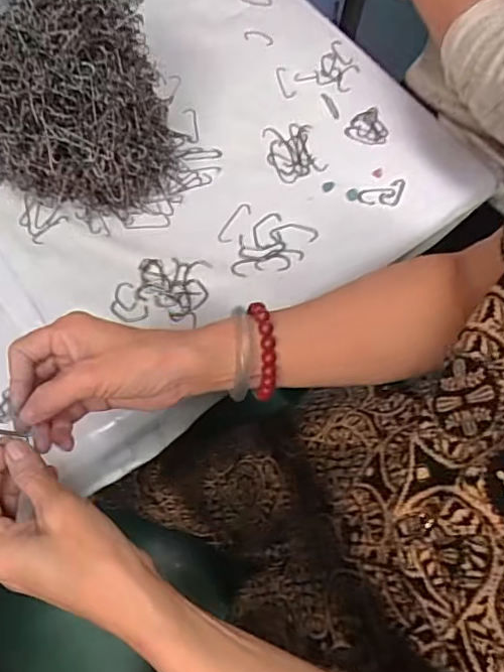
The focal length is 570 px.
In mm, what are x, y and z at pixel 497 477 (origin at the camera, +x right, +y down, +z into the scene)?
(115, 68, 286)

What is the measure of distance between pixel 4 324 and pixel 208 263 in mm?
189

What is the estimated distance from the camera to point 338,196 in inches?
22.44

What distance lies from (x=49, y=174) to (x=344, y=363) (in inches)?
11.69

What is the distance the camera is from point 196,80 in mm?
602

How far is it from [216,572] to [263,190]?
82.1 centimetres

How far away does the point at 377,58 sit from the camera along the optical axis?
676 millimetres

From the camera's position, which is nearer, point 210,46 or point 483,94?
point 483,94

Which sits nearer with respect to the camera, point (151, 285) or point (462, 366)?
point (462, 366)

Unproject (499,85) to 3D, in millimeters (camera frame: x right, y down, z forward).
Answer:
(190, -196, 491)

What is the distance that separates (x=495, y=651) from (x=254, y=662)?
0.114 m

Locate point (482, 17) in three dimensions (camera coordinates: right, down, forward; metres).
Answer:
(0.184, -0.260, 0.515)

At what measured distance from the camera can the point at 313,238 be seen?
0.544 m

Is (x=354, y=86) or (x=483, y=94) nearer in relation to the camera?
(x=483, y=94)

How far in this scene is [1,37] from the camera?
0.430 m

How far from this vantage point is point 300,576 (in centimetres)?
47.6

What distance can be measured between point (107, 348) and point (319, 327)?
0.139 meters

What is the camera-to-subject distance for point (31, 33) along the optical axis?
42.5 centimetres

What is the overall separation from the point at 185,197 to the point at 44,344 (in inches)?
9.79

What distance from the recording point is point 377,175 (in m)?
0.585

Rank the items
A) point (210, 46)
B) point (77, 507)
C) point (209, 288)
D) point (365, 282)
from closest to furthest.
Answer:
point (77, 507) < point (365, 282) < point (209, 288) < point (210, 46)

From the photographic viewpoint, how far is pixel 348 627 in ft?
1.372

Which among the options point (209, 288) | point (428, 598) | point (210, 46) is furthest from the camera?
point (210, 46)
